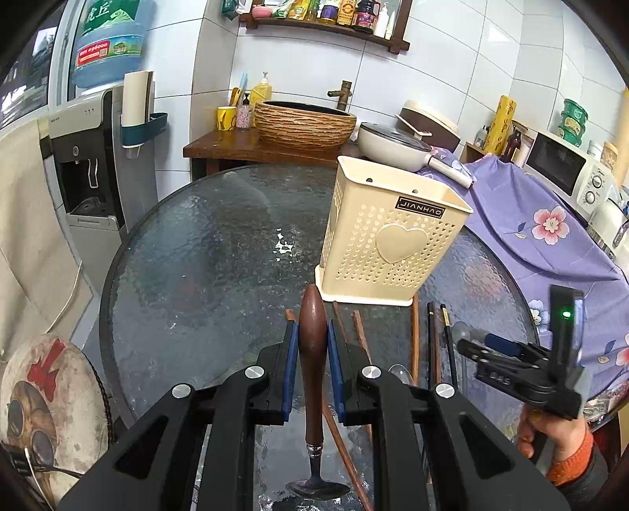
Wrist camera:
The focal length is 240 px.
Give the pixel coordinates of a metal spoon.
[313, 350]
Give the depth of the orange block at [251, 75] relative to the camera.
I can't find the orange block in this picture.
In this image, which is closer: the spot at pixel [253, 332] or the spot at pixel [376, 208]?
The spot at pixel [376, 208], it seems.
